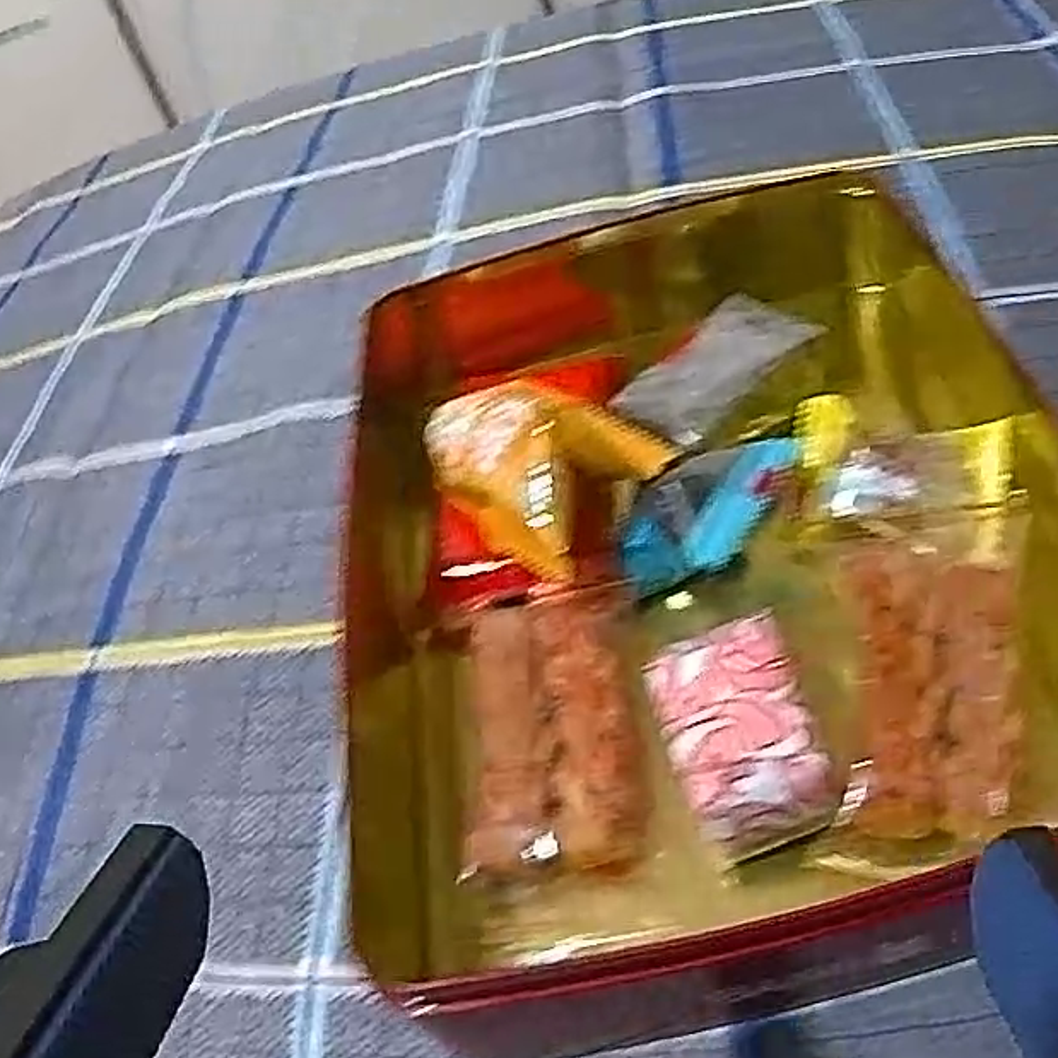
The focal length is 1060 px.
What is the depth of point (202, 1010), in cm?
23.6
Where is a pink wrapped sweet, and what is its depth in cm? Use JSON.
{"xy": [744, 740], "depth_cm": 22.2}
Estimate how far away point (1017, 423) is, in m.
0.254
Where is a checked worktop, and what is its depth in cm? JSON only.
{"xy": [86, 587], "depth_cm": 35.7}
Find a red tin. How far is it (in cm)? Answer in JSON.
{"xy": [769, 980], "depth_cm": 18.9}
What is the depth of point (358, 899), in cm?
19.5
